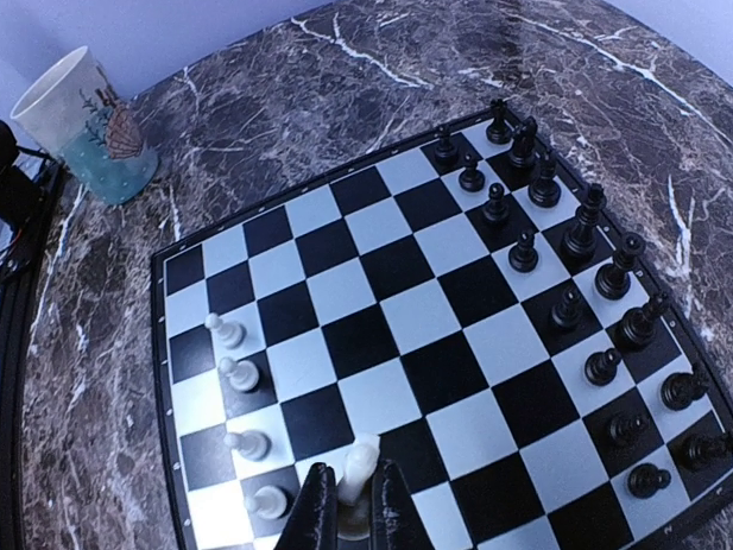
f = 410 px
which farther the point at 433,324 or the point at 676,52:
The point at 676,52
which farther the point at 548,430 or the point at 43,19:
The point at 43,19
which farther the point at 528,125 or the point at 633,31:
The point at 633,31
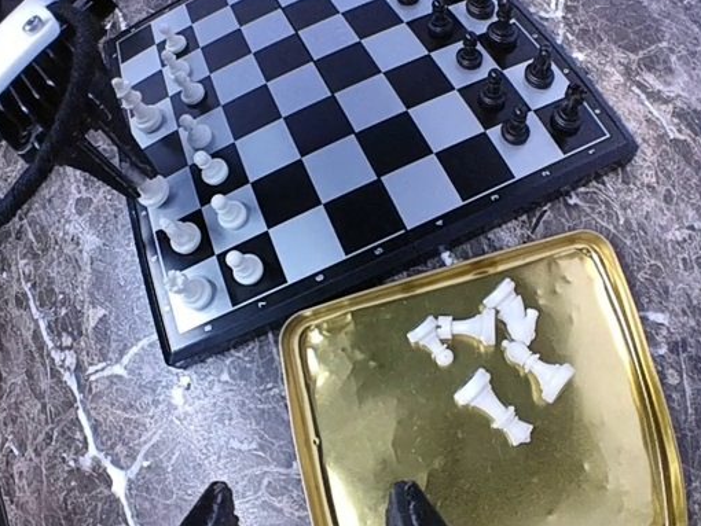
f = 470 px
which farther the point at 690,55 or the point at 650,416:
The point at 690,55
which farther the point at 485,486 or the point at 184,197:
The point at 184,197
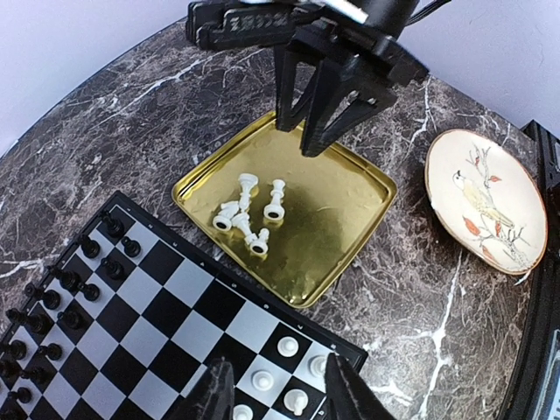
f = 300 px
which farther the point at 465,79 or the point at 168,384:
The point at 465,79
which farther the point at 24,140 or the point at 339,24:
The point at 24,140
